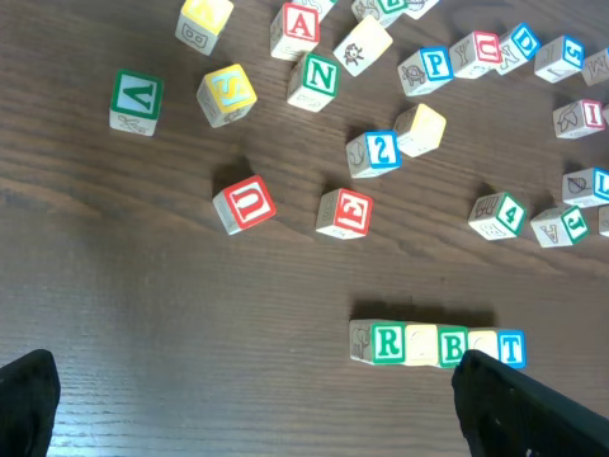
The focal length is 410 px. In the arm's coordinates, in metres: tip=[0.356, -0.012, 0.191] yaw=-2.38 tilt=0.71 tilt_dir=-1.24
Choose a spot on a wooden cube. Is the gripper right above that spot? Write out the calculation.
Wooden cube: at (136, 103)
Going straight down, the gripper lands at: (153, 325)
Offset right in the picture ≈ -0.022 m
Offset up in the picture ≈ 0.141 m
Picture right, in the arm's axes = (cos(yaw), sin(yaw)) = (cos(-2.38), sin(-2.38)) = (-0.724, -0.690)
Picture up, in the arm's axes = (-sin(yaw), cos(yaw)) = (0.690, -0.724)
Move = offset right × picture right + offset up × picture up = -0.022 × (-0.724, -0.690) + 0.141 × (0.690, -0.724) = (0.113, -0.087) m
Target = tip + move = (0.356, -0.012) + (0.113, -0.087) = (0.469, -0.099) m
Distance to move = √(0.113² + (-0.087)²) = 0.143 m
Lined up (within 0.02 m)? 0.143 ≥ 0.02, so no
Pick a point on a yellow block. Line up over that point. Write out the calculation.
Yellow block: at (229, 83)
Going straight down, the gripper lands at: (153, 325)
Offset right in the picture ≈ 0.039 m
Offset up in the picture ≈ 0.167 m
Picture right, in the arm's axes = (cos(yaw), sin(yaw)) = (cos(-2.38), sin(-2.38)) = (-0.724, -0.690)
Picture up, in the arm's axes = (-sin(yaw), cos(yaw)) = (0.690, -0.724)
Move = offset right × picture right + offset up × picture up = 0.039 × (-0.724, -0.690) + 0.167 × (0.690, -0.724) = (0.087, -0.148) m
Target = tip + move = (0.356, -0.012) + (0.087, -0.148) = (0.443, -0.160) m
Distance to move = √(0.087² + (-0.148)²) = 0.172 m
Lined up before the move (within 0.02 m)? 0.172 ≥ 0.02, so no
